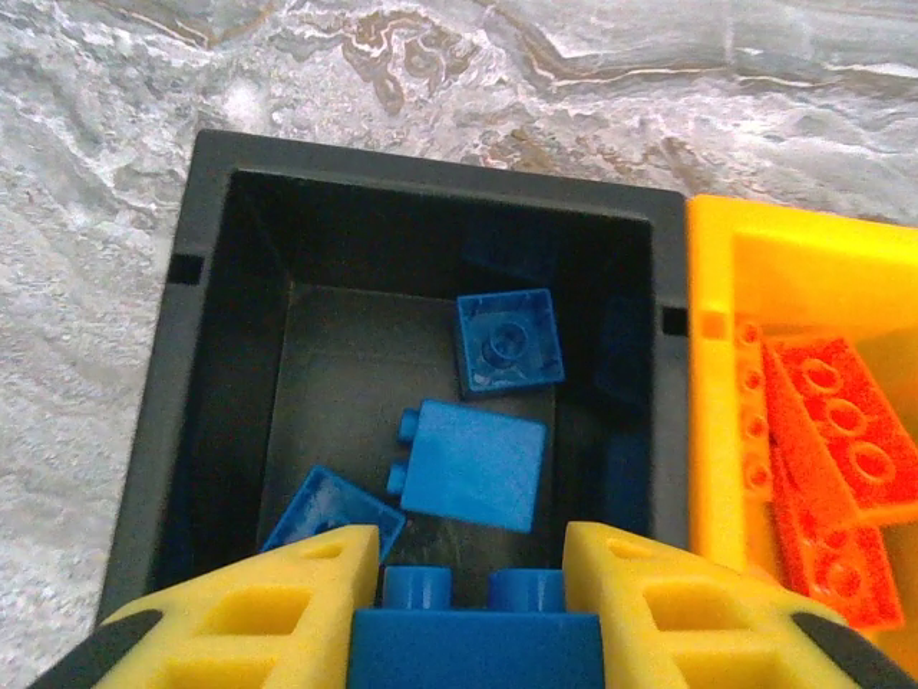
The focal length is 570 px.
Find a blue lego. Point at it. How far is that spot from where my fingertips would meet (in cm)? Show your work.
Where the fingertips would meet: pixel (473, 557), depth ≈ 9.3 cm
Blue lego: pixel (474, 639), depth ≈ 6.9 cm
Forward = object depth − fingertip depth = 6.9 − 9.3 = -2.4 cm
Right of the fingertips ≈ 0.0 cm
Down from the fingertips ≈ 0.1 cm
Distance = √(forward² + right² + down²) = √((-2.4)² + 0.0² + 0.1²) = 2.4 cm
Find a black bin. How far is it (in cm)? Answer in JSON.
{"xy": [431, 180], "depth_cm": 13.5}
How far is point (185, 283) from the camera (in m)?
0.120
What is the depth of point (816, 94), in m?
0.253
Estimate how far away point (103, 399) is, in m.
0.187
